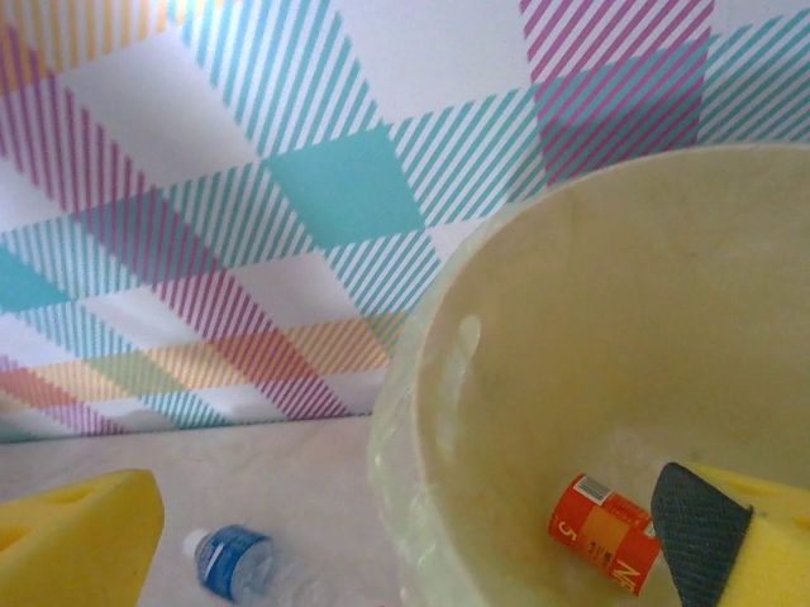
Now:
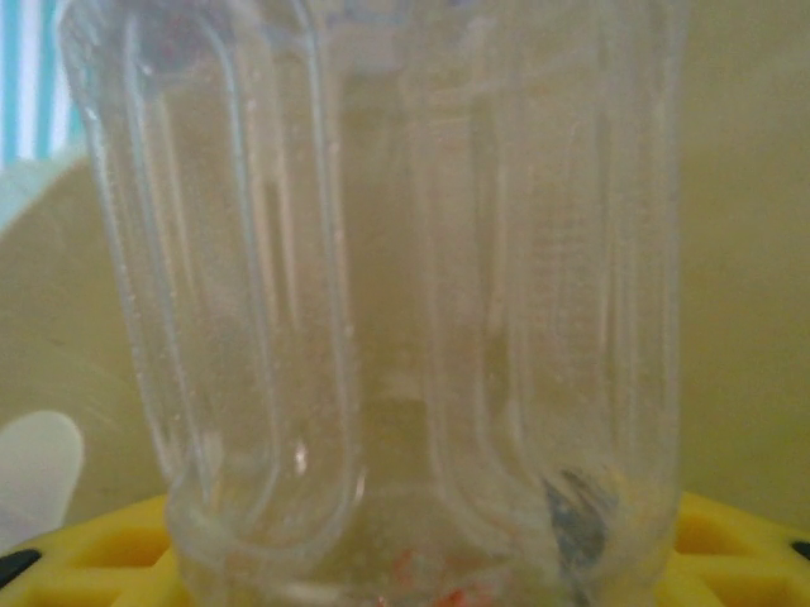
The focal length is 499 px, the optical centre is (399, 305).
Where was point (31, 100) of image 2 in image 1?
[485, 166]
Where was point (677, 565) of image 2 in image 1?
on the gripper
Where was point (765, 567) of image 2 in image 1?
on the gripper
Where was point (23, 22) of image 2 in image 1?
[503, 134]
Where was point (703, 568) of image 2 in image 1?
on the gripper
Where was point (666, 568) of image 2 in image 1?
on the gripper
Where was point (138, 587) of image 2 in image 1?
on the gripper
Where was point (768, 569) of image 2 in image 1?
on the gripper
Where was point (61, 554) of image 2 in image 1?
on the gripper
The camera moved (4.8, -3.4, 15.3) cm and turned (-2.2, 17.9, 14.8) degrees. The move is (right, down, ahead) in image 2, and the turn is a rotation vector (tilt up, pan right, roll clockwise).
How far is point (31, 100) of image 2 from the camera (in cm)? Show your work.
In image 1: (485, 166)
Lens distortion: small
With the camera's turn undone = (485, 166) rotated by (2.2, -17.9, -14.8) degrees = (288, 147)
Parallax in x = 288 - 31 = 257 px
Pixels from centre = 288 - 399 = -111 px
Depth = (focal length * move right - pixels from centre * move ahead) / parallax = (499 * 4.8 - (-111) * 15.3) / 257 = (2395.2 - (-1698.3)) / 257 = 4093.5 / 257 = 15.9 cm
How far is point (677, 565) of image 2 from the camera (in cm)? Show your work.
In image 1: it moves with the camera, so can't triangulate
Estimated depth ≈ 5.8 cm
